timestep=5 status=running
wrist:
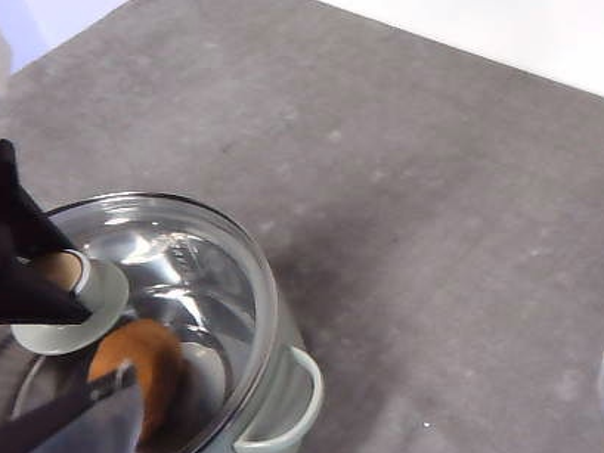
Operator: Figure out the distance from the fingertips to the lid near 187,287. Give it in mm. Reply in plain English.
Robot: I estimate 417 millimeters.
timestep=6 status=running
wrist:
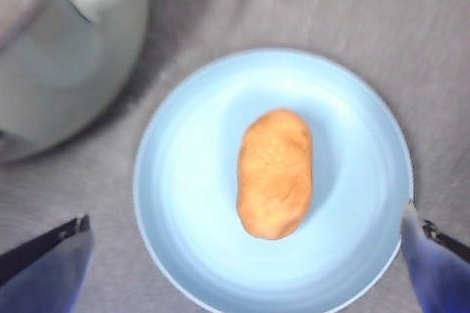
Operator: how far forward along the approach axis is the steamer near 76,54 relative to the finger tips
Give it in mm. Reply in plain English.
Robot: About 169 millimeters, forward only.
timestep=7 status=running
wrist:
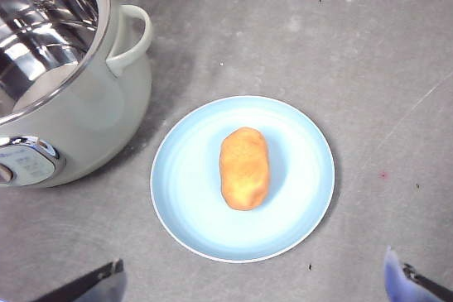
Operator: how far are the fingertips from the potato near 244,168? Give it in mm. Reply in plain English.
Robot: Something like 241 millimeters.
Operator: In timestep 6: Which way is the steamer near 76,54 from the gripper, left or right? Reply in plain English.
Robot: Easy: left.
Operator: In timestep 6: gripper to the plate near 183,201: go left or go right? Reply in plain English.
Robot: Left, I think.
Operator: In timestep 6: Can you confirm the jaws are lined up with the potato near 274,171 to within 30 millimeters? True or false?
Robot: false
